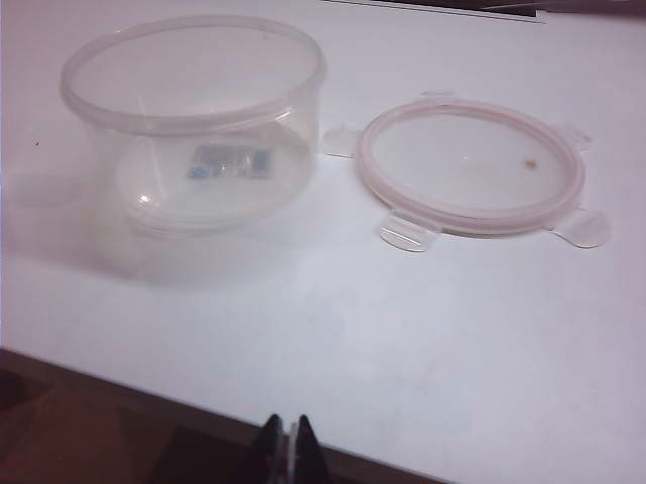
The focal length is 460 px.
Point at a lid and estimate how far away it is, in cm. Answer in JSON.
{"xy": [465, 166], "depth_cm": 31.4}
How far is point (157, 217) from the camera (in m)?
0.277
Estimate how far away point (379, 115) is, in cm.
37.0
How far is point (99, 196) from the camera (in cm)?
29.2
